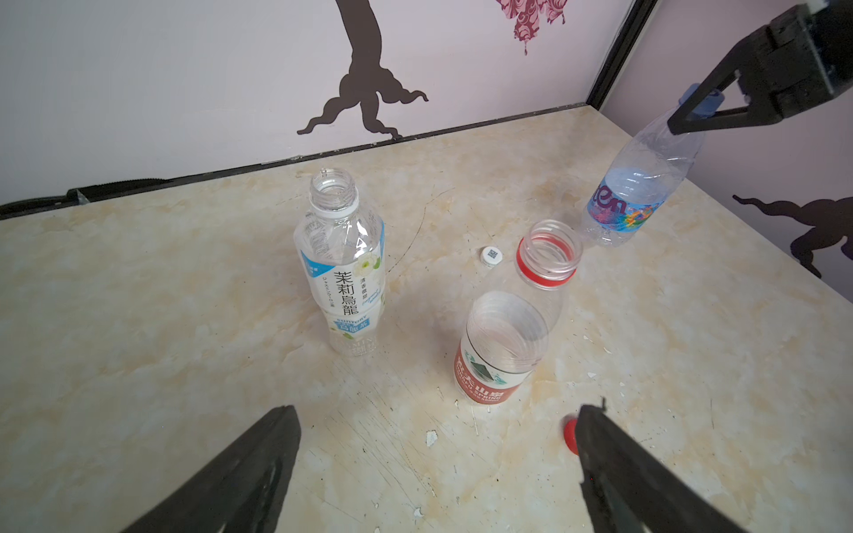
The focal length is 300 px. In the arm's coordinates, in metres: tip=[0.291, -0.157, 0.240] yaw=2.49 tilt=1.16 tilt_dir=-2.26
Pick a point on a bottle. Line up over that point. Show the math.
Bottle: pixel (481, 365)
Spot straight below the gripper: (406, 485)
Error right in the picture ≈ 0.049 m
Error up in the picture ≈ 0.060 m
Picture right, in the arm's axes = (cos(yaw), sin(yaw)) = (cos(2.49), sin(2.49)) = (-0.795, 0.606)
Picture up, in the arm's axes = (-sin(yaw), cos(yaw)) = (-0.606, -0.795)
Move = error right · picture right + error up · picture up = 0.049 · (-0.795, 0.606) + 0.060 · (-0.606, -0.795) = (-0.075, -0.018) m
Target = tip + move = (0.291, -0.157) + (-0.075, -0.018) = (0.216, -0.175) m
Length of the move = √((-0.075)² + (-0.018)²) = 0.077 m
Lined up before the move (within 0.02 m)? 0.077 ≥ 0.02, so no
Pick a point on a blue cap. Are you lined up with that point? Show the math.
Blue cap: pixel (706, 108)
Spot straight below the gripper: (406, 485)
Error right in the picture ≈ 0.262 m
Error up in the picture ≈ 0.257 m
Picture right, in the arm's axes = (cos(yaw), sin(yaw)) = (cos(2.49), sin(2.49)) = (-0.795, 0.606)
Picture up, in the arm's axes = (-sin(yaw), cos(yaw)) = (-0.606, -0.795)
Move = error right · picture right + error up · picture up = 0.262 · (-0.795, 0.606) + 0.257 · (-0.606, -0.795) = (-0.364, -0.046) m
Target = tip + move = (0.291, -0.157) + (-0.364, -0.046) = (-0.073, -0.203) m
Length of the move = √((-0.364)² + (-0.046)²) = 0.367 m
Lined up (within 0.02 m)? 0.367 ≥ 0.02, so no
